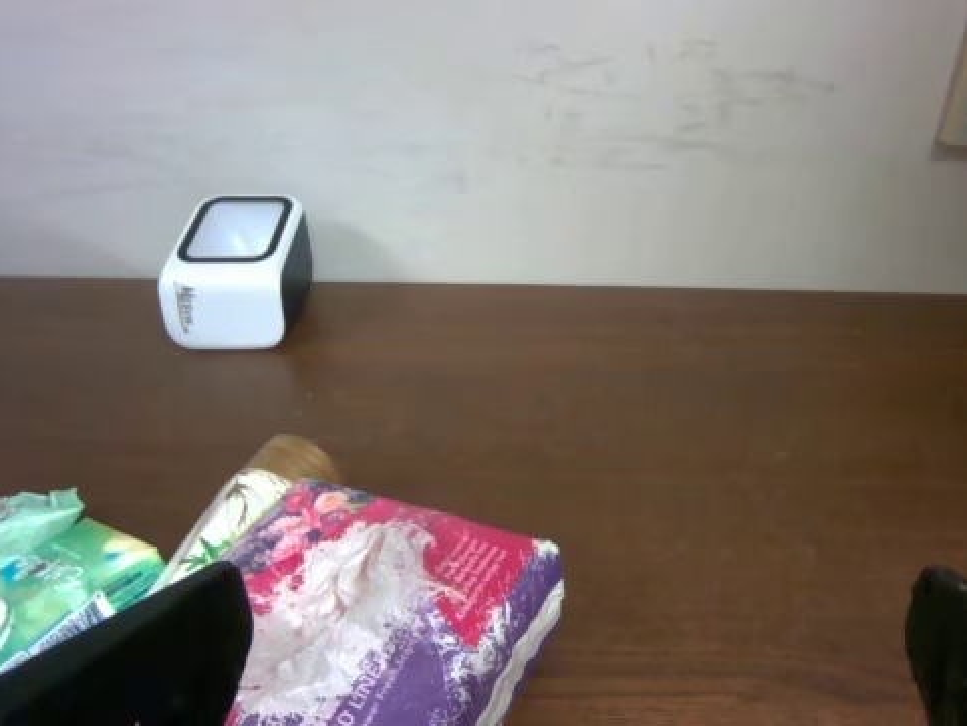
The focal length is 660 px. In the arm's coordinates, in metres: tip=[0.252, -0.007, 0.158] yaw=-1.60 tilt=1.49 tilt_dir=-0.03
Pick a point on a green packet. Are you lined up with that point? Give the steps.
Green packet: pixel (89, 571)
Going straight down, the gripper lands: below the image
Offset right in the image ≈ -0.202 m
Offset up in the image ≈ 0.128 m
Image right, in the arm's axes = (cos(yaw), sin(yaw)) = (cos(-1.60), sin(-1.60)) = (-0.029, -1.000)
Image up, in the arm's axes = (-sin(yaw), cos(yaw)) = (1.000, -0.029)
Move = offset right × image right + offset up × image up = -0.202 × (-0.029, -1.000) + 0.128 × (1.000, -0.029) = (0.134, 0.198) m
Goal = tip + move = (0.252, -0.007) + (0.134, 0.198) = (0.386, 0.191) m
Length of the move = √(0.134² + 0.198²) = 0.239 m
Lined up (within 0.02 m)? 0.239 ≥ 0.02, so no
